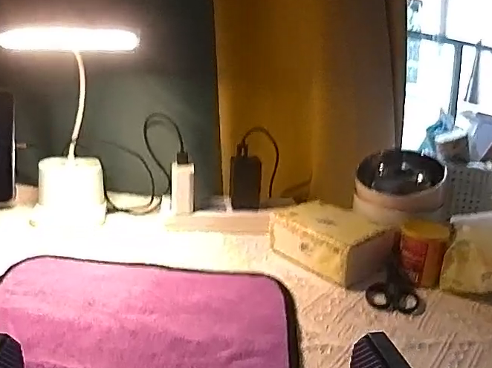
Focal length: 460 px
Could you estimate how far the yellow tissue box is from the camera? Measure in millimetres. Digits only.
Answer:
455
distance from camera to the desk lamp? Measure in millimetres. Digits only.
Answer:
620
